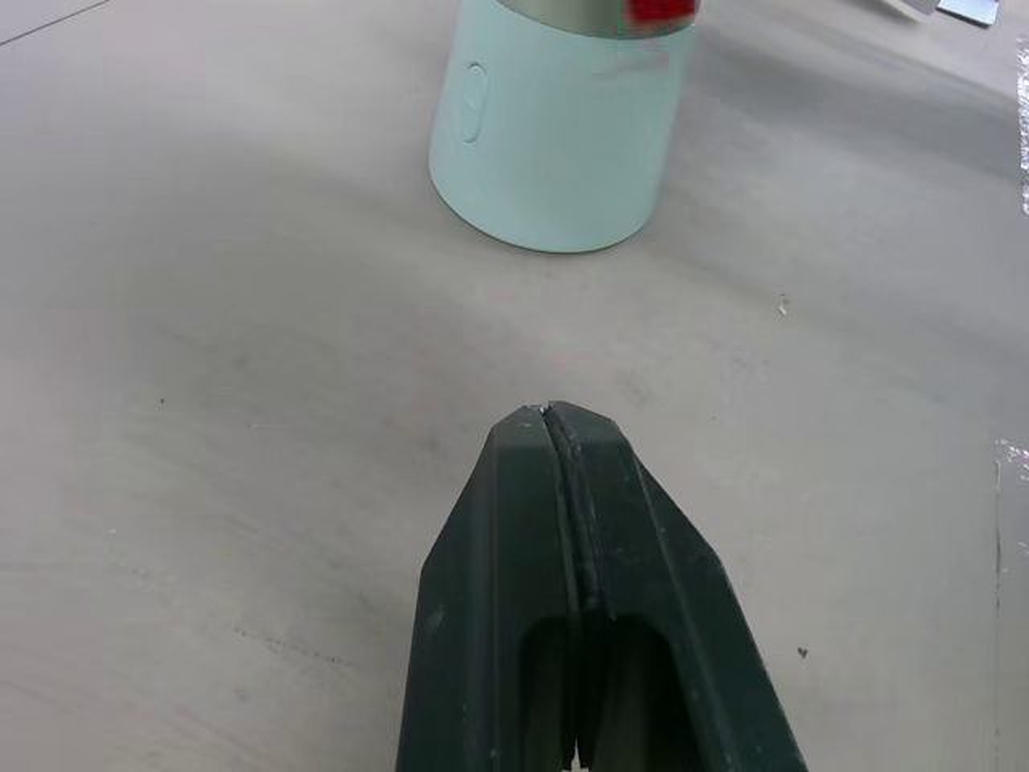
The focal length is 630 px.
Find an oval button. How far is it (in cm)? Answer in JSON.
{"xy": [476, 84], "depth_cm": 17.2}
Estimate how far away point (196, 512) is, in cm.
13.1
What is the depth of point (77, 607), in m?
0.12
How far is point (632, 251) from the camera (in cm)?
20.4
